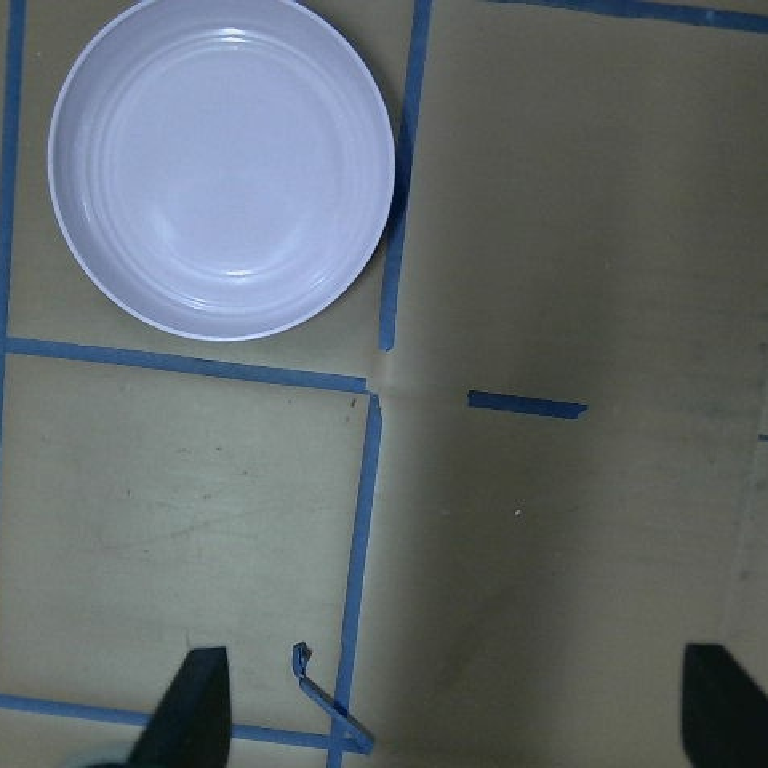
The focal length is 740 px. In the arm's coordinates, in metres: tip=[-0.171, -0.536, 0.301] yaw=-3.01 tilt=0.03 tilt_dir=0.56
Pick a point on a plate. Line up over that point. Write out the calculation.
Plate: pixel (223, 144)
Where the gripper would land: (434, 421)
Offset right in the image ≈ -0.126 m
Offset up in the image ≈ 0.169 m
Image right, in the arm's axes = (cos(yaw), sin(yaw)) = (cos(-3.01), sin(-3.01)) = (-0.991, -0.131)
Image up, in the arm's axes = (-sin(yaw), cos(yaw)) = (0.131, -0.991)
Move = offset right × image right + offset up × image up = -0.126 × (-0.991, -0.131) + 0.169 × (0.131, -0.991) = (0.147, -0.151) m
Target = tip + move = (-0.171, -0.536) + (0.147, -0.151) = (-0.024, -0.687) m
Length of the move = √(0.147² + (-0.151)²) = 0.211 m
Lined up already (within 0.02 m)? 0.211 ≥ 0.02, so no
